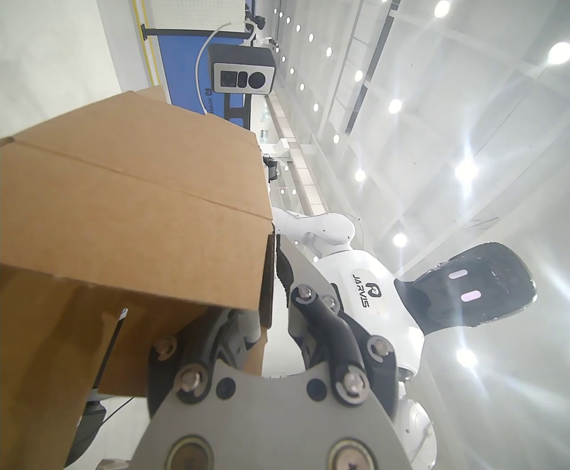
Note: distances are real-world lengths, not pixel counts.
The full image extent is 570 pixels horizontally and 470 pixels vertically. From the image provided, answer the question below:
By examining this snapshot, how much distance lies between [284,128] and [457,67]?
4.554m

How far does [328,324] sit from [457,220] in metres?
5.092

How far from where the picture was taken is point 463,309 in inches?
17.54

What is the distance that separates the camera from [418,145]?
4170 millimetres

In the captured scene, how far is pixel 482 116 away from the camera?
3215 mm

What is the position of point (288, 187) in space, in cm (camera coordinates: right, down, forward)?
(48.0, -157.2, 648.2)

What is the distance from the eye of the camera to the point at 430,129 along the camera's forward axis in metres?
3.945

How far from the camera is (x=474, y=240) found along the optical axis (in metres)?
3.624

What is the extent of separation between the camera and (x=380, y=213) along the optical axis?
502.1cm

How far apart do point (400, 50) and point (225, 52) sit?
5803 mm

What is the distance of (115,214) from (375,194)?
5728 millimetres

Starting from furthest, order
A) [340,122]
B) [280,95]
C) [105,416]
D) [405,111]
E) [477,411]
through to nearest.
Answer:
[280,95] → [340,122] → [405,111] → [477,411] → [105,416]

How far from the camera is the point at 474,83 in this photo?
3.162m

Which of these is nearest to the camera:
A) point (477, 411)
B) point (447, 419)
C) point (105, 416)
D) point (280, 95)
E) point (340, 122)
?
point (105, 416)

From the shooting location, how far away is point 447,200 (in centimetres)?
395.3

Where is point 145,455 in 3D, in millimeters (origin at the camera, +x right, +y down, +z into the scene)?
(-29, 50, 44)

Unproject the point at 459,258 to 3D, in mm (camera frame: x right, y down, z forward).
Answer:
(437, 45, 477)

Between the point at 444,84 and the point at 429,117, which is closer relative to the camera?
the point at 444,84

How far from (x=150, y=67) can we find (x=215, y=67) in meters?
2.950

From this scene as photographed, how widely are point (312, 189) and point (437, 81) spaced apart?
3538mm

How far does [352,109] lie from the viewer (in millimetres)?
5361

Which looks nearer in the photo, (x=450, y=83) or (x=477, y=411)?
(x=477, y=411)
